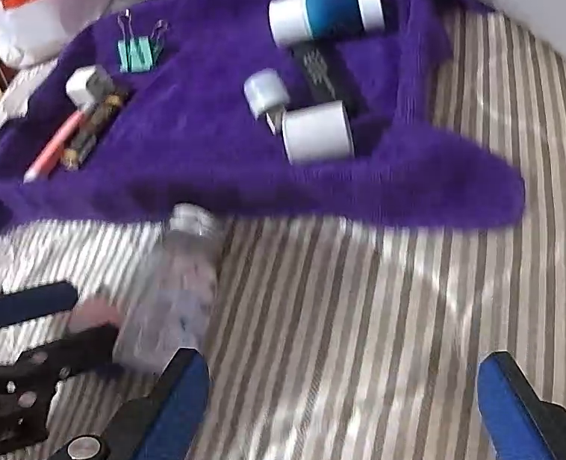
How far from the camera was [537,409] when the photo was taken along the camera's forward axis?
0.08 metres

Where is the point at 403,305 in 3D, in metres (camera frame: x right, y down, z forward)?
(0.052, 0.033, 0.192)

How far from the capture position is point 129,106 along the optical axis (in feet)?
1.14

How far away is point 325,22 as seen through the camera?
28.1cm

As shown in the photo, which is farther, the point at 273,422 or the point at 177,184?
the point at 177,184

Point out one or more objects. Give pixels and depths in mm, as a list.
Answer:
- bottle (177, 298): 203 mm

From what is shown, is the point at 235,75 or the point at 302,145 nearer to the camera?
the point at 302,145

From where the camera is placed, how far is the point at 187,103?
319 millimetres

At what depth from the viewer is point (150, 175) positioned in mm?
238

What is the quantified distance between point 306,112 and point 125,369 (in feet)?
0.53

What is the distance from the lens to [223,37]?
35.4 cm

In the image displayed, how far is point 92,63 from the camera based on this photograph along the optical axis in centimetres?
40.5

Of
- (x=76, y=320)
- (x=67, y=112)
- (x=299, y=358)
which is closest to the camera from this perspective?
(x=299, y=358)

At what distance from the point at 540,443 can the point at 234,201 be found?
0.18m

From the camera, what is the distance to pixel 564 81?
0.742ft

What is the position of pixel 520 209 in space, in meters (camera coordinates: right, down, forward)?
(0.107, -0.010, 0.188)

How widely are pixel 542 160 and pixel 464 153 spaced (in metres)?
0.06

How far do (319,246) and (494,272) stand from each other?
83 mm
